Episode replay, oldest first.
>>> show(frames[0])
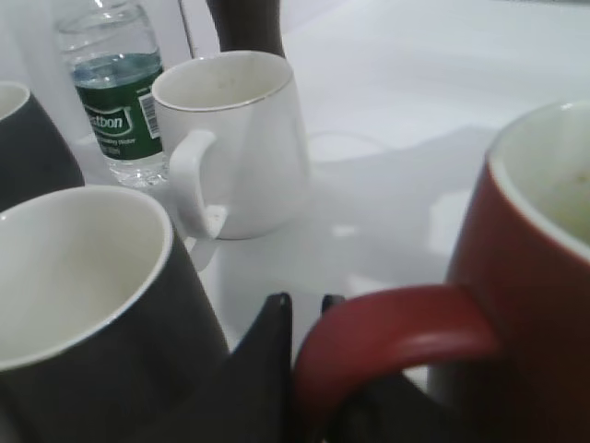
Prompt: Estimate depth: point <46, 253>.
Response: 0.18m

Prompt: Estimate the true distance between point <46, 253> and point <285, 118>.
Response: 0.13m

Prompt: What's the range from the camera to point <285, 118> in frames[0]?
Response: 0.25m

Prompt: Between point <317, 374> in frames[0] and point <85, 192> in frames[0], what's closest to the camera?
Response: point <317, 374> in frames[0]

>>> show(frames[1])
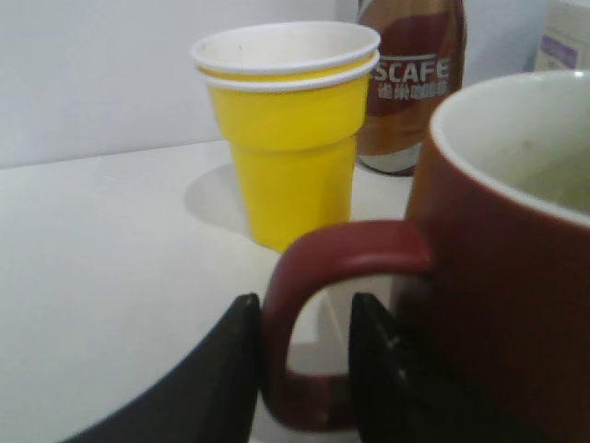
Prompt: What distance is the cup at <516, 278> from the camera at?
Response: 0.07m

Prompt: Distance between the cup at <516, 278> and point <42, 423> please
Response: 0.14m

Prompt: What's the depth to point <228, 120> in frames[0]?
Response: 0.23m

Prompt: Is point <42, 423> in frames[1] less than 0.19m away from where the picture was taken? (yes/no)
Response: yes

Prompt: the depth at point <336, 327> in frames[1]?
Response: 0.16m

